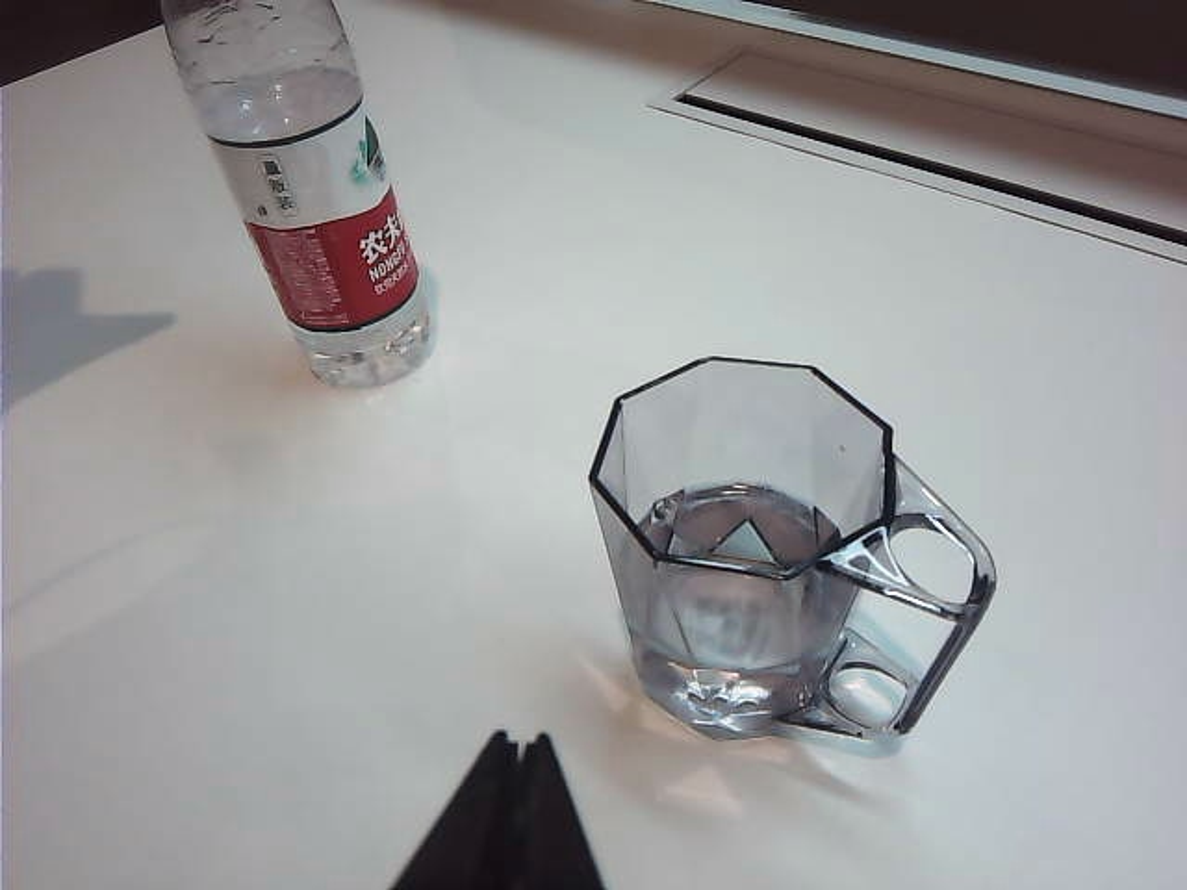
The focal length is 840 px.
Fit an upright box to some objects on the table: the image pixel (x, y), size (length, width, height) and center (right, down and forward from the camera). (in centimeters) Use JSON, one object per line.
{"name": "clear glass mug", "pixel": [744, 510], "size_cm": [9.7, 7.0, 10.0], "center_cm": [5.4, 3.9, 25.4]}

